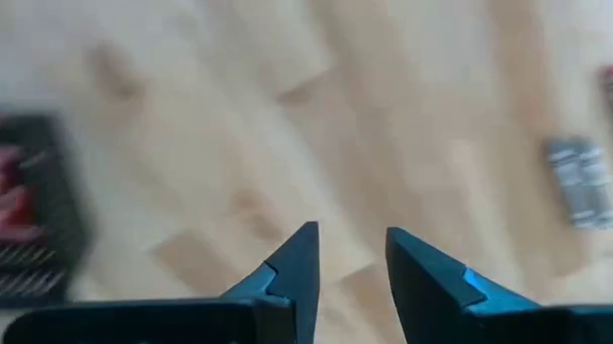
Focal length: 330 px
Give the horizontal offset in the image from the fingertips to the grey crayon at (580, 182). Reply in plain English. Answer: It comes to 18.0 cm right.
I need the approach-axis distance from the fingertips to the grey crayon at (580, 182). Reply in plain English. Answer: Something like 13.7 cm.
